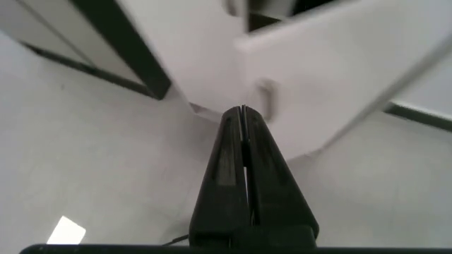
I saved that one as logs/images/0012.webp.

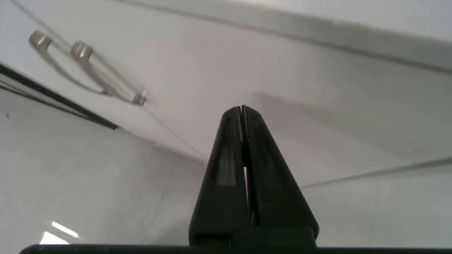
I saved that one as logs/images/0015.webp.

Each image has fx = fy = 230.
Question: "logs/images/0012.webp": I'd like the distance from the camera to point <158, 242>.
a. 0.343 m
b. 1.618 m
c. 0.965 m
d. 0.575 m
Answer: c

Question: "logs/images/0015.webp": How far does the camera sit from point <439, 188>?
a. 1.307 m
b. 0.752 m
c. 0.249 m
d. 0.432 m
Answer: b

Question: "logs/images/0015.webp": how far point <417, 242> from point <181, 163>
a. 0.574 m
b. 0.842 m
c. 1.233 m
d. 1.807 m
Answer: b

